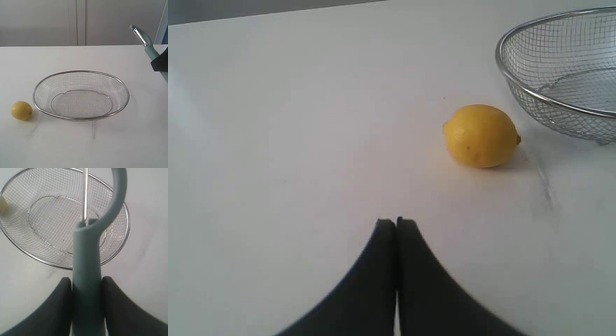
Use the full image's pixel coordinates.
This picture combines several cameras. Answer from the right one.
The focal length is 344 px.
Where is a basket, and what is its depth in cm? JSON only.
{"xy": [533, 101], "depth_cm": 30.4}
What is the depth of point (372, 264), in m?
0.086
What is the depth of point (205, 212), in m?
0.291
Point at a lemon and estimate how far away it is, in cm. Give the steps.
Location: (480, 135)
Edges: (444, 136), (519, 136)
Size in pixels = 519 - 444 = 75 px
Real size ≈ 6.3 cm
Depth = focal length × real size / size in pixels = 344 × 6.3 / 75 = 28.9 cm
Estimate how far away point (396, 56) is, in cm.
49.0
